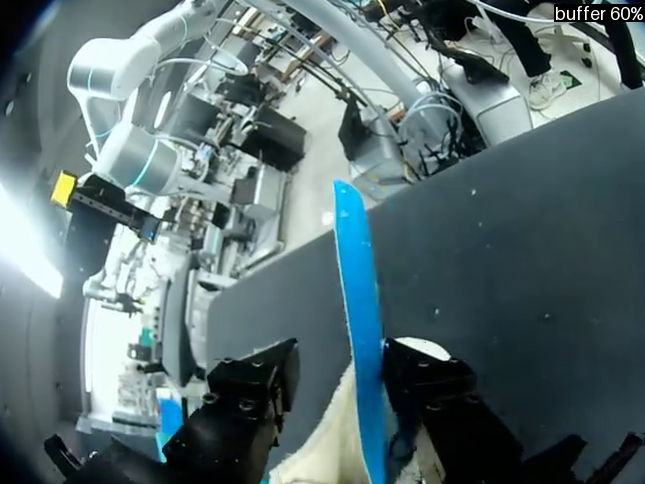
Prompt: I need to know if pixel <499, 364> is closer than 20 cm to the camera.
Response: Yes

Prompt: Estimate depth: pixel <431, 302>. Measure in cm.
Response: ~17.4 cm

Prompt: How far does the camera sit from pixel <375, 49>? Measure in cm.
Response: ~61.1 cm

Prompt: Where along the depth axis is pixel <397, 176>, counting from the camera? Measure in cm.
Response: ~95.0 cm

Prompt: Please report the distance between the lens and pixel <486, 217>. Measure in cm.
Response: ~15.7 cm

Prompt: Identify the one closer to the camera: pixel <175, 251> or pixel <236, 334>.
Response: Pixel <236, 334>

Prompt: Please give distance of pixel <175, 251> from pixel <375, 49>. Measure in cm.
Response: ~441.6 cm

